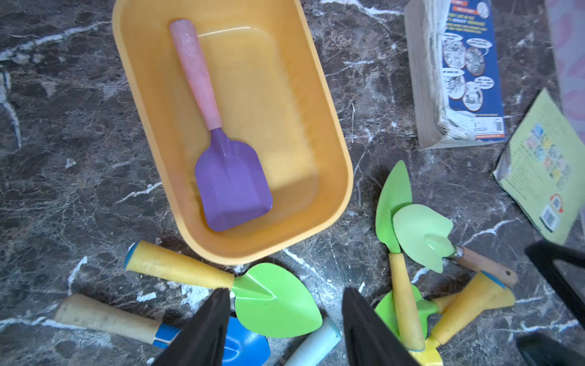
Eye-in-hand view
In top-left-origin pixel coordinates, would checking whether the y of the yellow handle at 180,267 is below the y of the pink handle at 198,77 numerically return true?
no

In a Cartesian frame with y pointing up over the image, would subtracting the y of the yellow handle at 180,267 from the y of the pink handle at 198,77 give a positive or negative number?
positive

